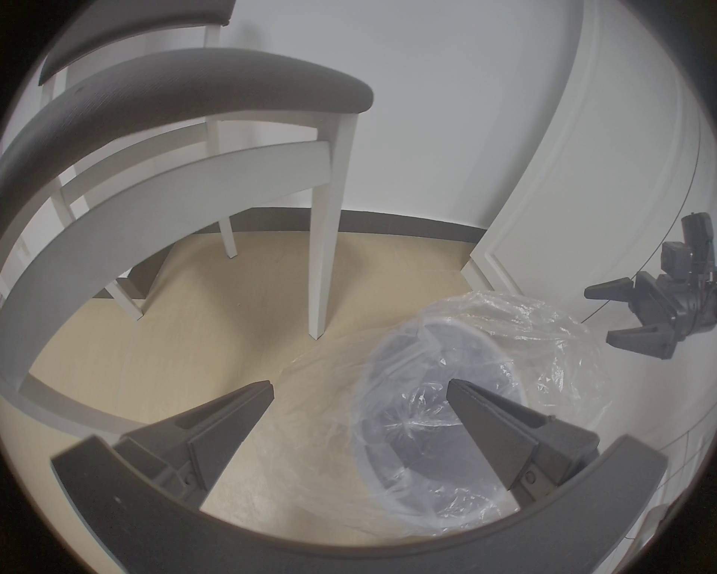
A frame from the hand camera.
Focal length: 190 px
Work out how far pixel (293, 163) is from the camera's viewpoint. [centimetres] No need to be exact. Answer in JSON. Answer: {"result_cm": 12}
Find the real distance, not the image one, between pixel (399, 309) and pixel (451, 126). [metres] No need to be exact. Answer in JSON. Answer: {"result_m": 0.60}
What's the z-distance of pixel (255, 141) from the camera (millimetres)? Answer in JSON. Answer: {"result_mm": 410}
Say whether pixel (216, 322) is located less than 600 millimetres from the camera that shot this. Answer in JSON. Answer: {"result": true}
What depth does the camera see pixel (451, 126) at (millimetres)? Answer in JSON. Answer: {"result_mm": 462}
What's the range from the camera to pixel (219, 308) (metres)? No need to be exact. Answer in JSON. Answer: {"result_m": 0.42}
